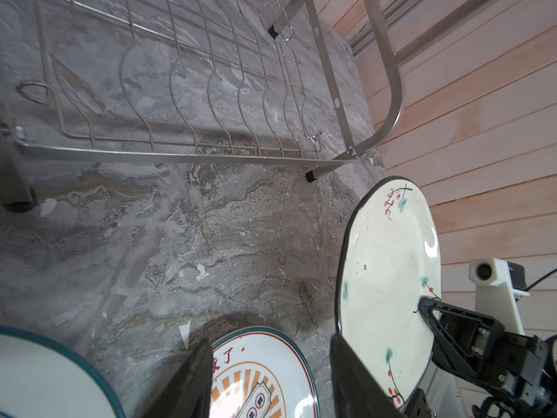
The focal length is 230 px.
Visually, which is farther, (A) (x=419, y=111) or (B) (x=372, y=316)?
(A) (x=419, y=111)

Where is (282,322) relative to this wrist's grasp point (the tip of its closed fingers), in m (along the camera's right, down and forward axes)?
(0.006, 0.067, 0.166)

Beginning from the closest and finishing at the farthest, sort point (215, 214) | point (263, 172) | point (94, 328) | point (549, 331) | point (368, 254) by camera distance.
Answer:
point (94, 328)
point (368, 254)
point (215, 214)
point (263, 172)
point (549, 331)

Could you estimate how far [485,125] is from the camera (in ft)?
1.648

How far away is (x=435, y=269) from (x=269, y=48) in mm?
369

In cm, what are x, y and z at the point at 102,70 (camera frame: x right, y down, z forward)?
(-14.8, -10.8, 19.4)

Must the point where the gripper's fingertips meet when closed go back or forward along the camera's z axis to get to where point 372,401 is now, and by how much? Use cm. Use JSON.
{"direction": "back", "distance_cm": 3.2}

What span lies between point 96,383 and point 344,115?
0.328m

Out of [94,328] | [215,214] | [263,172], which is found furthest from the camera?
[263,172]

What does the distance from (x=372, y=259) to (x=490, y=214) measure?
48.3 cm

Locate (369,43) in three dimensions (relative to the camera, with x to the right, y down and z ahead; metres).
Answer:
(0.234, -0.401, 0.622)

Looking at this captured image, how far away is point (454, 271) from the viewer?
1.836 feet

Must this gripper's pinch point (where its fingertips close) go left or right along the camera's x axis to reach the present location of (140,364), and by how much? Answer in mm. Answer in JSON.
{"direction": "left", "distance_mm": 98}

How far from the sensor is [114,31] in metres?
0.208

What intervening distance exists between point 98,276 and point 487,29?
0.741 m

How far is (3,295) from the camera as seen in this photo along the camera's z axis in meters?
0.129

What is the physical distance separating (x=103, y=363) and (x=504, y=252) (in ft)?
2.256

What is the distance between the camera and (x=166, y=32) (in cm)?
24.5

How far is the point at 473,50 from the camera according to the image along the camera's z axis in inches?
19.81

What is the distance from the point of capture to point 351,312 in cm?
17.5

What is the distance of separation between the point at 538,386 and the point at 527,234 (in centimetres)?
36.0

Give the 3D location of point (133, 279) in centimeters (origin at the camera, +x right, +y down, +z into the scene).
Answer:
(-11.1, 5.0, 17.5)

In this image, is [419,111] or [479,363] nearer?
[479,363]

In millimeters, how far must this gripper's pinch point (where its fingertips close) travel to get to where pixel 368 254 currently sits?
129

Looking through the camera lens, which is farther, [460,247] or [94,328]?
[460,247]

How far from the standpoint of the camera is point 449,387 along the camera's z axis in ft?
1.766

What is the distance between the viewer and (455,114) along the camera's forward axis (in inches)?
20.97
